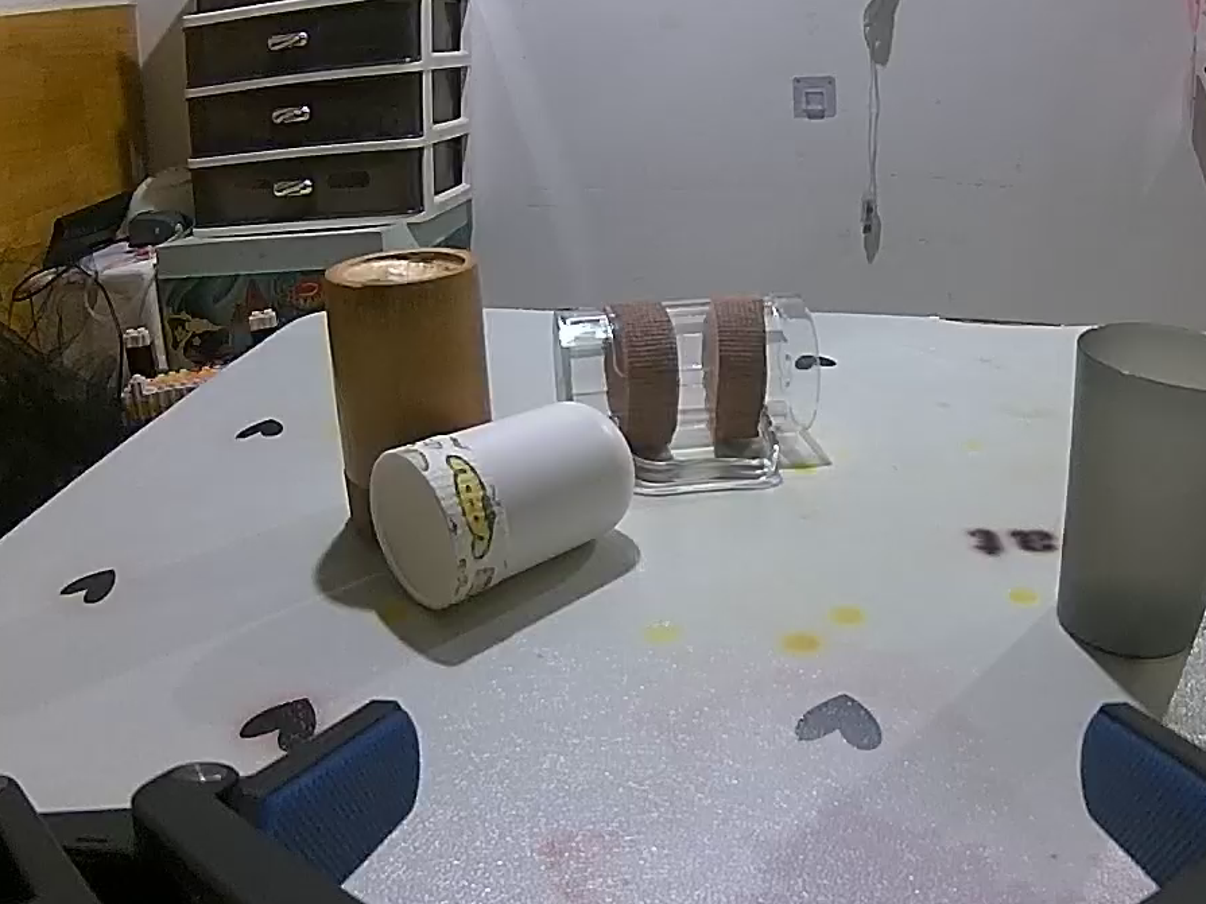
In the image, the grey tumbler is, relative to the white paper cup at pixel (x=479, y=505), on the right.
The side of the image the brown canister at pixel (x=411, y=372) must move toward to reach the grey tumbler is the right.
